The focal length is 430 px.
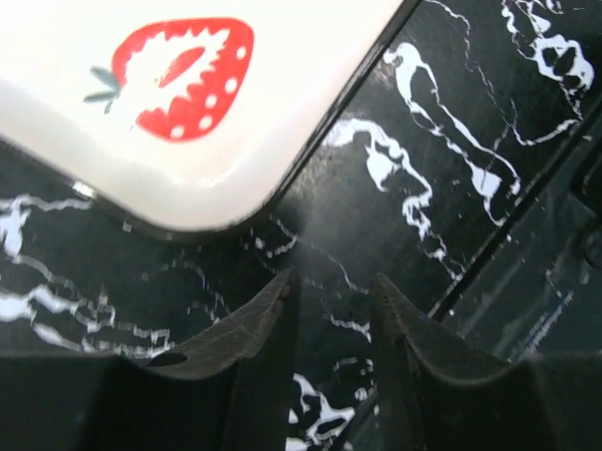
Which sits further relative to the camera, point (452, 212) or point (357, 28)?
point (452, 212)

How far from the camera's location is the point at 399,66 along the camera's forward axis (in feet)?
0.660

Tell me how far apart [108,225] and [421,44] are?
0.164m

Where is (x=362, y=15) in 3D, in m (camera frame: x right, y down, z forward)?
(0.027, -0.091, 0.185)

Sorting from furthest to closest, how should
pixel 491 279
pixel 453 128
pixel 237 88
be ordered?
pixel 491 279
pixel 453 128
pixel 237 88

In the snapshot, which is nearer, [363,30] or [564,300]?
[363,30]

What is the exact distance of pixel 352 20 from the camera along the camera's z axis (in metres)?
0.186

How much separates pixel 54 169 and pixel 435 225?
0.569ft

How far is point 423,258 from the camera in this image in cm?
22.7

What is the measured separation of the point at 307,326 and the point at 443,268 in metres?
0.080

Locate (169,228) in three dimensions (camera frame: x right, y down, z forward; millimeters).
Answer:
(-53, 1, 180)

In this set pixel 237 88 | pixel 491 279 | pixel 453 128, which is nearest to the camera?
pixel 237 88

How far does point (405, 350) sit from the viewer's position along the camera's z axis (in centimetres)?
7.9

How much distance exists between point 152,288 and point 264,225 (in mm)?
58

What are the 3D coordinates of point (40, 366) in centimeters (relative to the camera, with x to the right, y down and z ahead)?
(-2.0, 1.1, 3.5)

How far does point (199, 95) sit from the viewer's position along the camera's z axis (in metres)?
0.183

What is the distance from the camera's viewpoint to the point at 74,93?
175 millimetres

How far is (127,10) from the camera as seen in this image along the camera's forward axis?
17.2 cm

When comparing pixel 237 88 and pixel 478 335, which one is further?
pixel 478 335

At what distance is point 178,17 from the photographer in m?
0.176

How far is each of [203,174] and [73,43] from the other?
6.7 cm

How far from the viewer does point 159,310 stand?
0.673ft

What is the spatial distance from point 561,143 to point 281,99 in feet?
0.522
